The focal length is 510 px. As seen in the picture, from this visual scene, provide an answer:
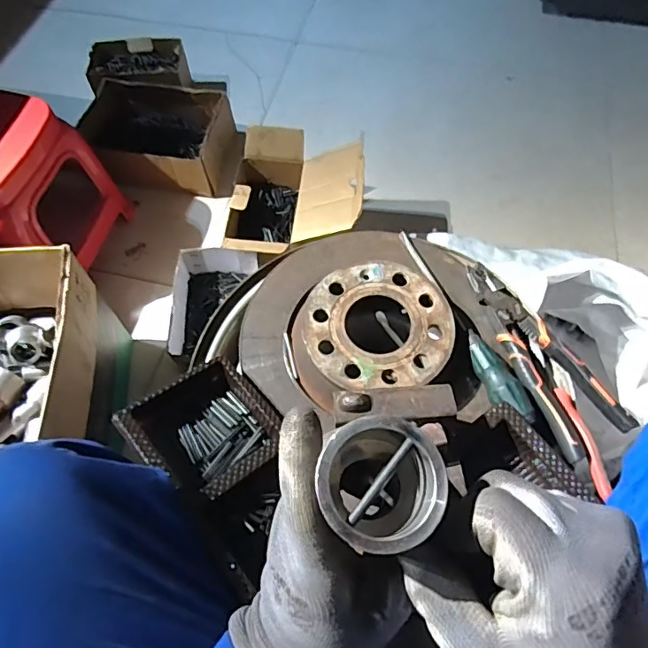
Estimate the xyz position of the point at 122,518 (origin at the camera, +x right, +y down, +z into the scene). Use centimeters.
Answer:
(-13.4, 13.0, 33.7)

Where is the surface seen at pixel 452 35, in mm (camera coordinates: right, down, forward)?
(337, -753, 1320)

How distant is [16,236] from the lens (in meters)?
0.753

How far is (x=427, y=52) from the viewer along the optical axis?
1.271 m

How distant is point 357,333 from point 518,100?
3.061 feet

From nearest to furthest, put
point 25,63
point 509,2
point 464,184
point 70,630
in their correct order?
point 70,630 < point 464,184 < point 25,63 < point 509,2

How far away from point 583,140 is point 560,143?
0.191 feet

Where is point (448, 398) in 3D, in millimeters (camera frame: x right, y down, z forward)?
(103, 62, 417)

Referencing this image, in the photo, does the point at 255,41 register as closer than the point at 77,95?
No

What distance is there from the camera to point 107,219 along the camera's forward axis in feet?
3.083

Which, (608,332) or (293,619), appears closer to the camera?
(293,619)

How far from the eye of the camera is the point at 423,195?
3.522 feet

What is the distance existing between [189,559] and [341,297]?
265 mm

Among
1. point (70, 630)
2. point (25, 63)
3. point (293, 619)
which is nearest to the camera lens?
point (293, 619)

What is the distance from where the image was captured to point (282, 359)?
511 millimetres

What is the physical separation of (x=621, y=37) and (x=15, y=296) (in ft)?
4.868

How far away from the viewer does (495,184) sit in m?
1.088

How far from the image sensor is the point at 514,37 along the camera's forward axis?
1309mm

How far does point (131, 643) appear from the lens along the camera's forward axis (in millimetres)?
301

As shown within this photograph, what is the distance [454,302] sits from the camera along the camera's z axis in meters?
0.541

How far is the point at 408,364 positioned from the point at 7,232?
0.629m

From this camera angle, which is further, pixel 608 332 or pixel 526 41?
pixel 526 41

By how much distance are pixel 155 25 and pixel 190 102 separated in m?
0.417
